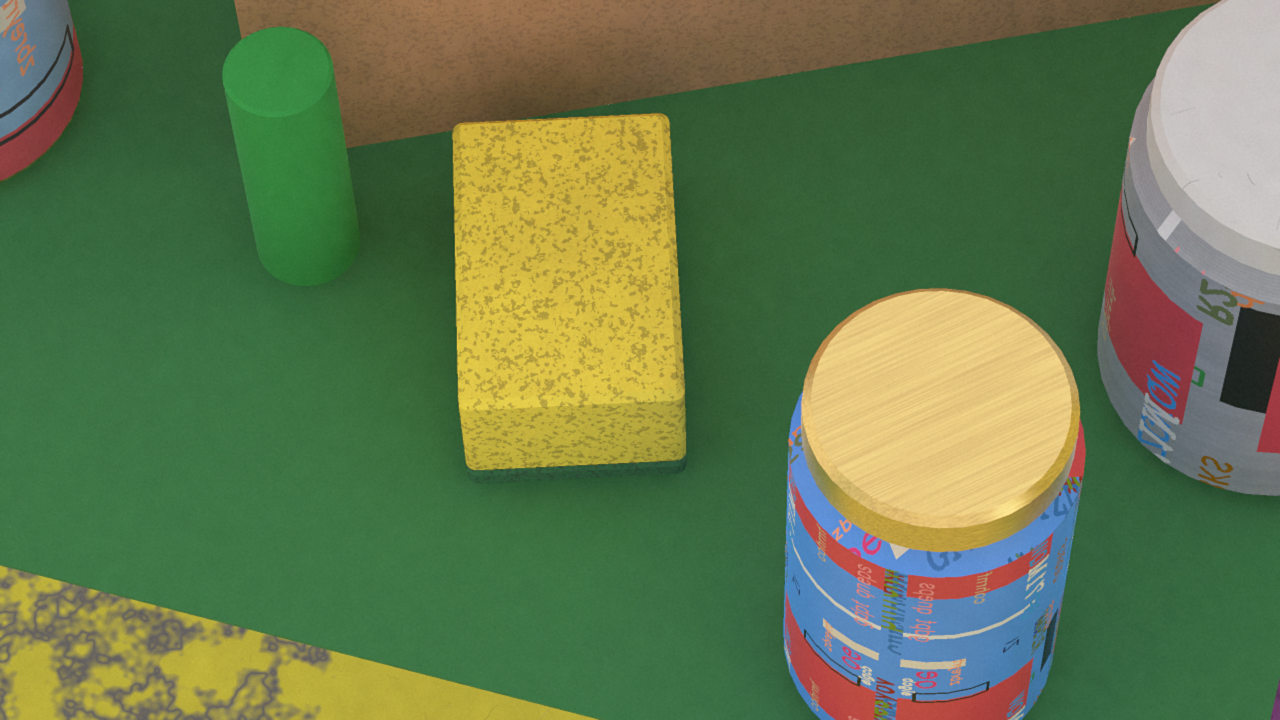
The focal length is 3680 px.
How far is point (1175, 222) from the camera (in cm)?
86.4
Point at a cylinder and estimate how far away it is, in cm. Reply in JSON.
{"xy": [292, 154], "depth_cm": 92.3}
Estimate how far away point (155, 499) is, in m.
0.945
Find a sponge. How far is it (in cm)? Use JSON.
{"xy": [568, 299], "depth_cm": 92.6}
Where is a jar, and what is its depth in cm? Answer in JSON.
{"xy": [930, 511], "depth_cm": 80.0}
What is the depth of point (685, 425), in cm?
92.8
